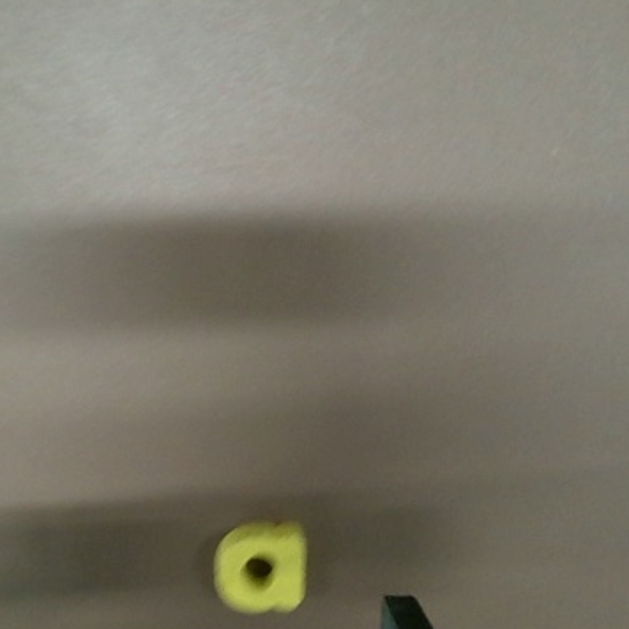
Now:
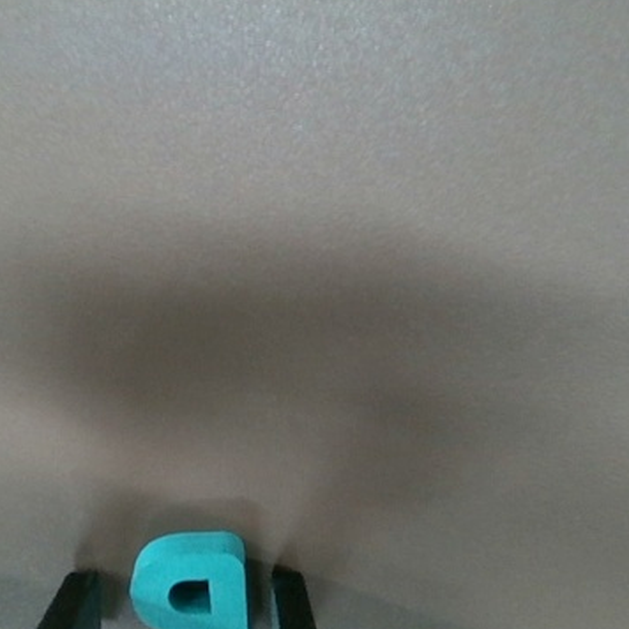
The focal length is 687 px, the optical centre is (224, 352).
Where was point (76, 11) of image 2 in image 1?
out of view
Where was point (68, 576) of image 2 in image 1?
on the gripper
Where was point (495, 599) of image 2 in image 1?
out of view
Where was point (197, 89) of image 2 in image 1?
out of view
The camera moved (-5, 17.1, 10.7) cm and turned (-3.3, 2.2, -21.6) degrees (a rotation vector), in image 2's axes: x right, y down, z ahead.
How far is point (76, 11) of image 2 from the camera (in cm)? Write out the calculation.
Match in image 1: out of view, so can't triangulate
Estimated depth ≈ 12.4 cm
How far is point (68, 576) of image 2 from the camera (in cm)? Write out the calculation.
Match in image 1: it moves with the camera, so can't triangulate
Estimated depth ≈ 15.6 cm
